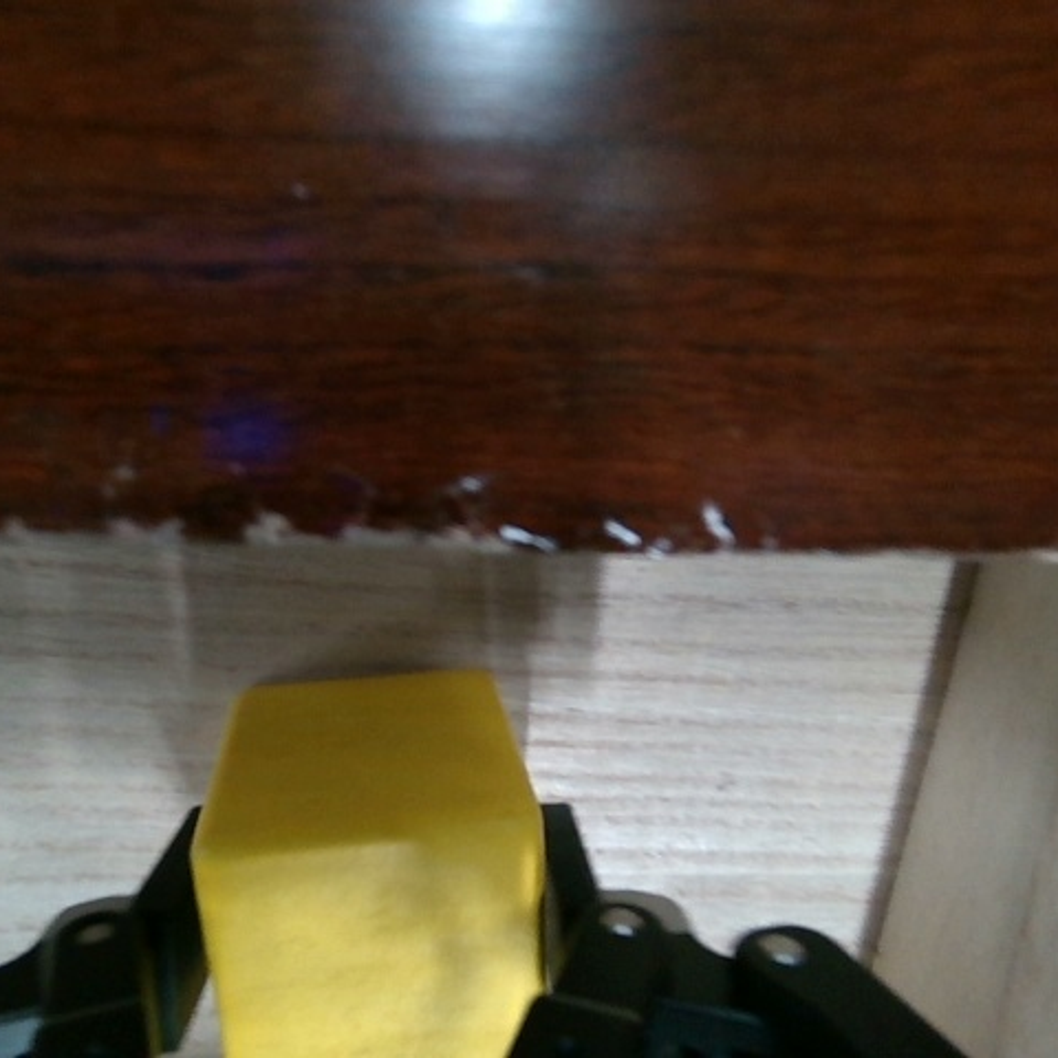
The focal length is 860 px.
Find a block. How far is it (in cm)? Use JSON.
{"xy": [371, 838], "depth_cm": 11.8}
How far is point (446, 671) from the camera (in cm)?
16.6
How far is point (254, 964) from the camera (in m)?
0.119
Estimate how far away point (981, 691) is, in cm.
16.9
